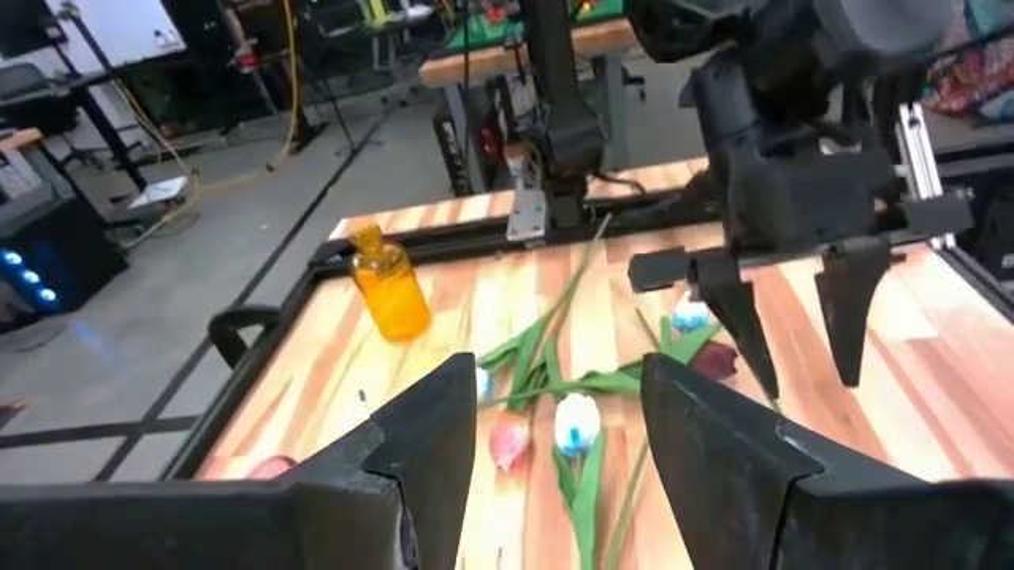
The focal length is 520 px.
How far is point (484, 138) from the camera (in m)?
2.31
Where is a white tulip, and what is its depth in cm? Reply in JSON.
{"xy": [579, 420], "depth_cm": 39.9}
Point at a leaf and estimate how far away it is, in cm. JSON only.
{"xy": [587, 499], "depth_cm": 35.8}
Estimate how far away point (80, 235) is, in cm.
292.3
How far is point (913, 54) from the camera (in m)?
0.23
